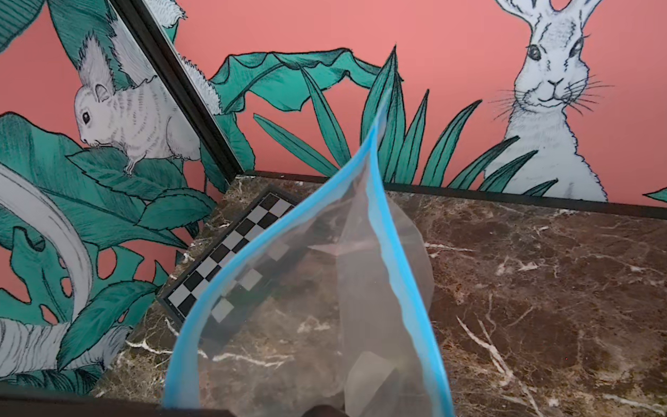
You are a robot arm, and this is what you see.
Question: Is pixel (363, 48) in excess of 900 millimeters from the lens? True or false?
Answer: False

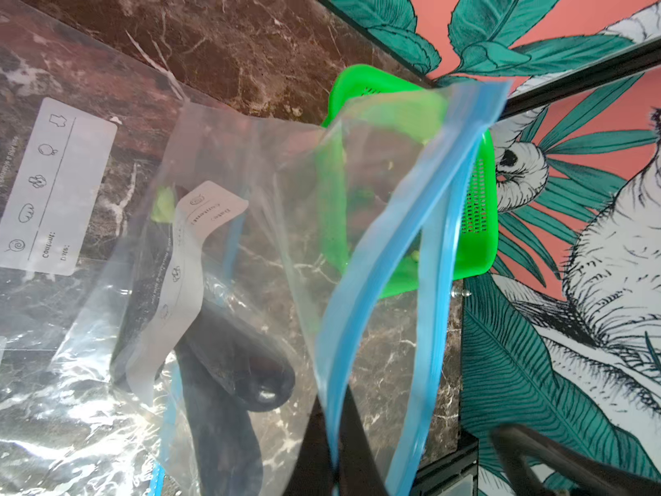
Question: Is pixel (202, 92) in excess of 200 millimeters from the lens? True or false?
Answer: True

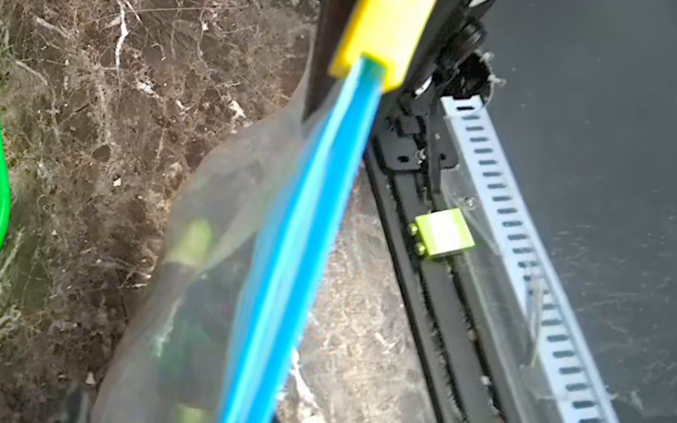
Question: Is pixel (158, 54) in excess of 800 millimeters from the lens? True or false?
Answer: False

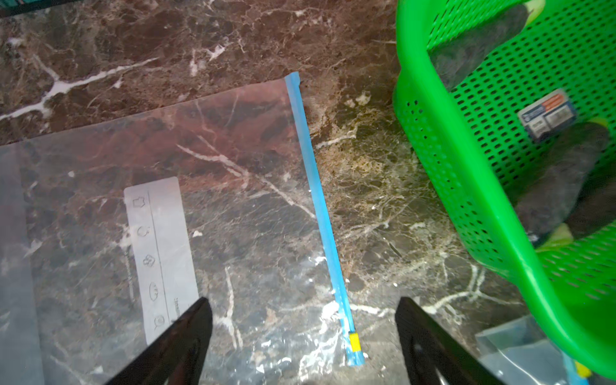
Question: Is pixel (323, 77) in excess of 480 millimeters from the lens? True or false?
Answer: False

